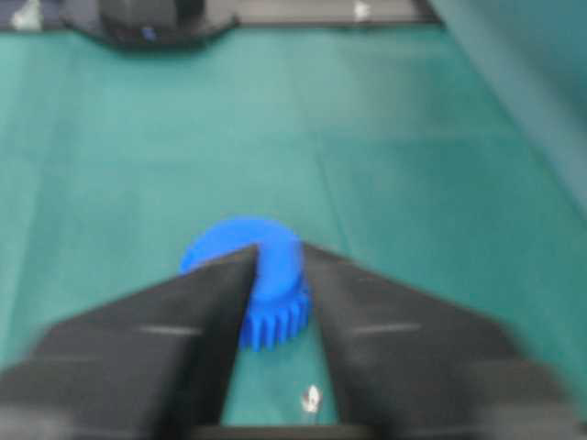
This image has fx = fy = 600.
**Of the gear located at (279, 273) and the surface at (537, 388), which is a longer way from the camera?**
gear located at (279, 273)

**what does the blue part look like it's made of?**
It appears to be plastic.

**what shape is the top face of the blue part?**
It looks round, like a disc.

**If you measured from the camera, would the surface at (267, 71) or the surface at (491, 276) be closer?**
surface at (491, 276)

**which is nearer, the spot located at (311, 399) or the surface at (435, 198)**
spot located at (311, 399)

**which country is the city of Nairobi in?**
Kenya

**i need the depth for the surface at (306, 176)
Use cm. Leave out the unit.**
49.2

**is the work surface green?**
Yes, it's green.

